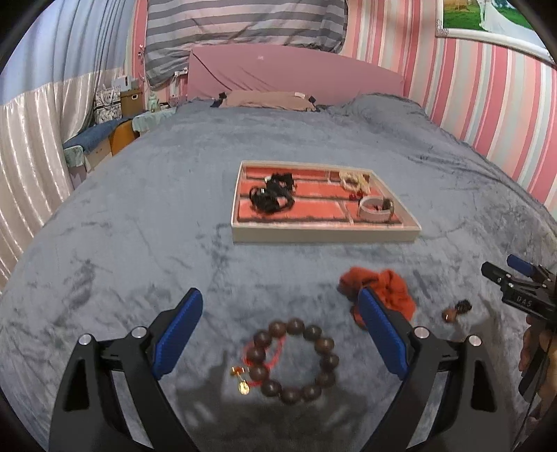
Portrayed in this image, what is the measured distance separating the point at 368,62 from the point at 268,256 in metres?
2.170

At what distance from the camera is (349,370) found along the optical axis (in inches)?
7.04

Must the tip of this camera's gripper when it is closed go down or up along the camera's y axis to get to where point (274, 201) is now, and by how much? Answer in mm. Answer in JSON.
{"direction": "up", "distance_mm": 82}

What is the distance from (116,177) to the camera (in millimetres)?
447

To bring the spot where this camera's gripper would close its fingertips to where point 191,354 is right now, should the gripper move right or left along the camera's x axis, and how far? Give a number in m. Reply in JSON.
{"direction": "left", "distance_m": 0.090}

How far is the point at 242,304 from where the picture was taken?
23.6 cm

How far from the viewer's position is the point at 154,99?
58.96 inches

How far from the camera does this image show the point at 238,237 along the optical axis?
1.003ft

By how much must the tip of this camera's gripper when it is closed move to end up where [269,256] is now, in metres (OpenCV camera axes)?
(-0.013, 0.005, 0.169)

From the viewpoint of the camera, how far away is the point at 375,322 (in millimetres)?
88

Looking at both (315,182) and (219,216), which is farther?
(315,182)

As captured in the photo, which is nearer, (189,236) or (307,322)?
(307,322)

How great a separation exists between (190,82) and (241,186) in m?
1.645

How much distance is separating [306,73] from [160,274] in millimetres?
1876

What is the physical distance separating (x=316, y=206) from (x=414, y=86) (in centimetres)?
202.4

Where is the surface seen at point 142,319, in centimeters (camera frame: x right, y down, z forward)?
(-16.0, 10.6, 19.7)

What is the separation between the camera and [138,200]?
14.72 inches

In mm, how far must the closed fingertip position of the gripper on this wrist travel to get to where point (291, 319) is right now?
108

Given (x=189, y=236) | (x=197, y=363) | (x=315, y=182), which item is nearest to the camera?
(x=197, y=363)

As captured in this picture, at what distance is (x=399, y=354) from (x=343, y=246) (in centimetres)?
27.4

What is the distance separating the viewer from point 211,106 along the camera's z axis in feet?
4.081

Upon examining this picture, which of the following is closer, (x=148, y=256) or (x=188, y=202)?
(x=148, y=256)

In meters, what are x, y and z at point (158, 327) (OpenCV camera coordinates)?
(-0.051, 0.042, 0.073)

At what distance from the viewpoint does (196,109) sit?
115.8 cm

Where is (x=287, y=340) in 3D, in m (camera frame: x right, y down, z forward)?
(0.009, 0.120, 0.207)

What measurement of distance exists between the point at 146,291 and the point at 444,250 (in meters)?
0.519

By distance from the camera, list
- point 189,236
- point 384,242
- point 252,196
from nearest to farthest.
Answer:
1. point 189,236
2. point 384,242
3. point 252,196
